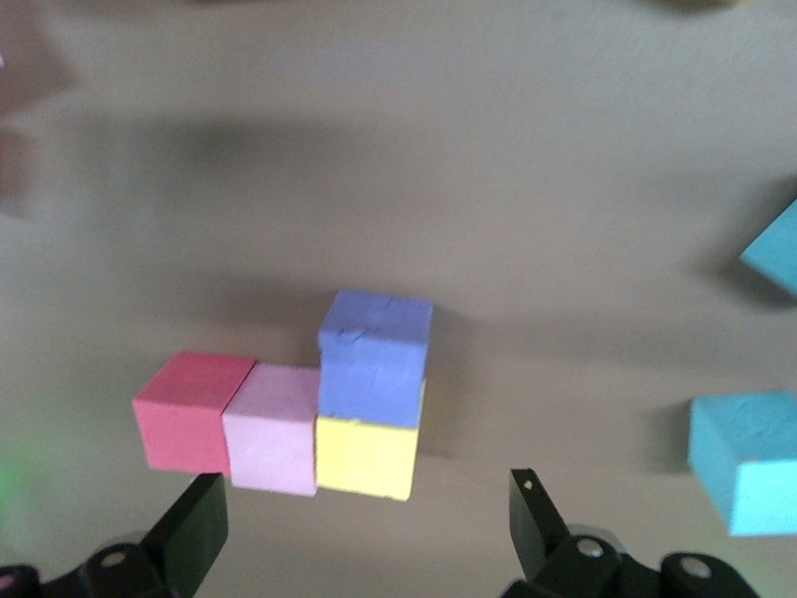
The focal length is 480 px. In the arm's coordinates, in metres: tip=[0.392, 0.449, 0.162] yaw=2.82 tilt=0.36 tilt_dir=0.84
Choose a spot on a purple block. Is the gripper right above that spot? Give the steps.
Purple block: at (374, 356)
Going straight down, the gripper lands at: (419, 285)
Offset right in the image ~ -0.019 m
Offset up in the image ~ -0.021 m
Image right, in the arm's axes = (cos(yaw), sin(yaw)) = (cos(2.82), sin(2.82)) = (-0.949, 0.316)
Image up, in the arm's axes = (-sin(yaw), cos(yaw)) = (-0.316, -0.949)
Move = offset right * image right + offset up * image up = -0.019 * (-0.949, 0.316) + (-0.021) * (-0.316, -0.949) = (0.025, 0.014) m
Goal = tip + move = (0.392, 0.449) + (0.025, 0.014) = (0.417, 0.463) m
Length of the move = sqrt(0.025**2 + 0.014**2) = 0.029 m
Lined up (within 0.02 m)? 0.029 >= 0.02, so no
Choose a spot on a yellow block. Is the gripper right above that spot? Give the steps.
Yellow block: at (369, 457)
Going straight down, the gripper lands at: (419, 285)
Offset right in the image ~ -0.026 m
Offset up in the image ~ -0.094 m
Image right, in the arm's axes = (cos(yaw), sin(yaw)) = (cos(2.82), sin(2.82)) = (-0.949, 0.316)
Image up, in the arm's axes = (-sin(yaw), cos(yaw)) = (-0.316, -0.949)
Move = offset right * image right + offset up * image up = -0.026 * (-0.949, 0.316) + (-0.094) * (-0.316, -0.949) = (0.054, 0.081) m
Goal = tip + move = (0.392, 0.449) + (0.054, 0.081) = (0.446, 0.530) m
Length of the move = sqrt(0.054**2 + 0.081**2) = 0.097 m
Lined up (within 0.02 m)? 0.097 >= 0.02, so no
